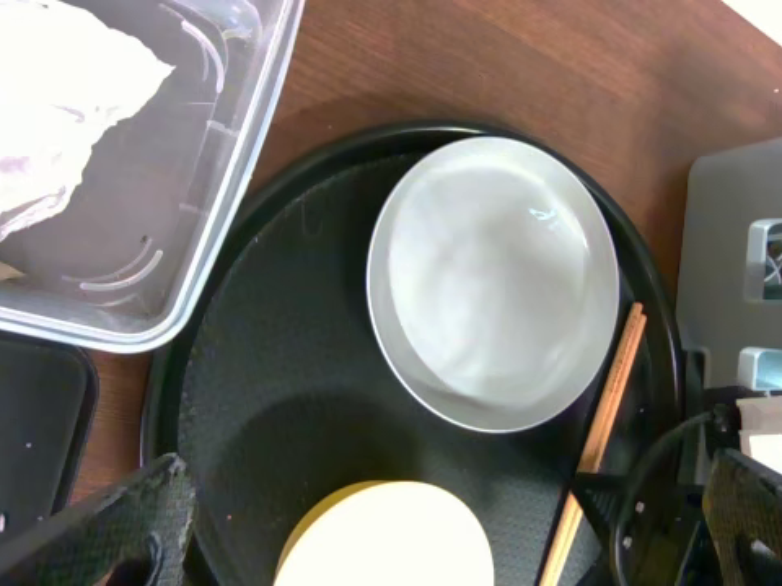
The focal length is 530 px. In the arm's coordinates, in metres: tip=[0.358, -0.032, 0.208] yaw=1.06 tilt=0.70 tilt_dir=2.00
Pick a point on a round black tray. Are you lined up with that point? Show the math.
Round black tray: at (287, 415)
Spot straight below the gripper: (275, 386)
Offset right in the picture ≈ 0.007 m
Offset up in the picture ≈ -0.017 m
Picture right, in the arm's axes = (cos(yaw), sin(yaw)) = (cos(1.06), sin(1.06)) = (0.489, 0.872)
Picture up, in the arm's axes = (-sin(yaw), cos(yaw)) = (-0.872, 0.489)
Move = offset right × picture right + offset up × picture up = 0.007 × (0.489, 0.872) + (-0.017) × (-0.872, 0.489) = (0.018, -0.002) m
Target = tip + move = (0.358, -0.032) + (0.018, -0.002) = (0.376, -0.034) m
Distance to move = √(0.018² + (-0.002)²) = 0.018 m
Lined up (within 0.02 m)? 0.018 < 0.02, so yes
